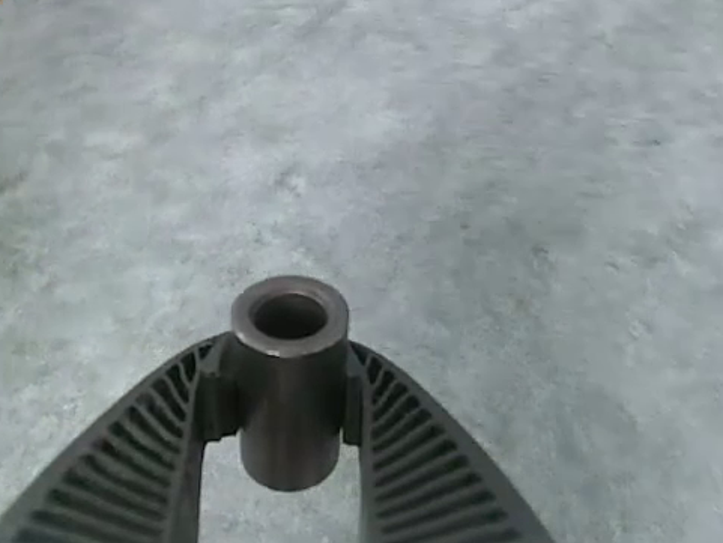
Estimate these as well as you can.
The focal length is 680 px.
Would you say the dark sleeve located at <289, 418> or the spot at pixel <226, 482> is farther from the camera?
the spot at pixel <226, 482>
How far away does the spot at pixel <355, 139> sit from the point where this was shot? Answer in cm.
~28.0cm
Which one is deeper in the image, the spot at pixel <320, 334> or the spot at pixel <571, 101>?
the spot at pixel <571, 101>
